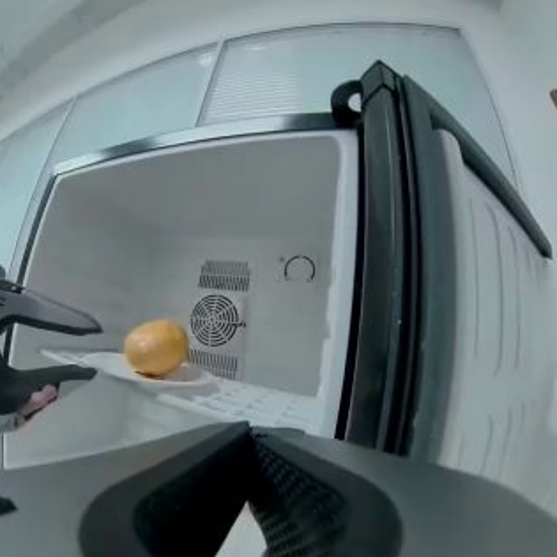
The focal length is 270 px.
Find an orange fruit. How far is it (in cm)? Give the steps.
Pixel: (154, 349)
Edges: (124, 348), (188, 348)
Apparent size = 188 - 124 = 64 px
Physical size ≈ 6.8 cm
Depth = focal length * physical size / apparent size = 270 * 6.8 / 64 = 28.7 cm
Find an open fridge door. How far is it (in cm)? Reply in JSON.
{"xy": [388, 251], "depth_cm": 12.3}
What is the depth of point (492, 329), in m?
0.163
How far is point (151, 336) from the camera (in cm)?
26.6
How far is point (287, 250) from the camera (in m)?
0.392
